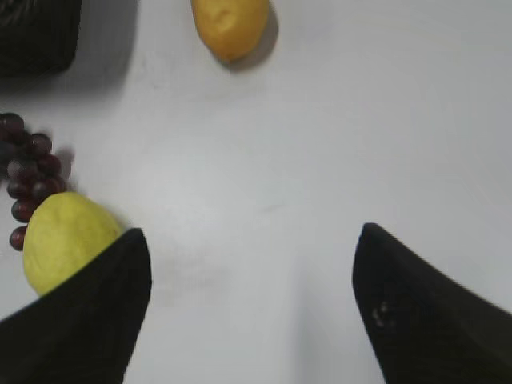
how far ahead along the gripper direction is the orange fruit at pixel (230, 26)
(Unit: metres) approx. 0.226 metres
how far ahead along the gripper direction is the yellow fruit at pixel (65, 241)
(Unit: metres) approx. 0.115 metres
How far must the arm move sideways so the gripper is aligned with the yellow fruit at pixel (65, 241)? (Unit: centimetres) left: 11.8 centimetres
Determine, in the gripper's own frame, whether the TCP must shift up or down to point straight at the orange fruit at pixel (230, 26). up
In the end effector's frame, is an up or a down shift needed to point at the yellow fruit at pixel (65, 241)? down
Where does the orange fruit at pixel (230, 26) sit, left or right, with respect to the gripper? left
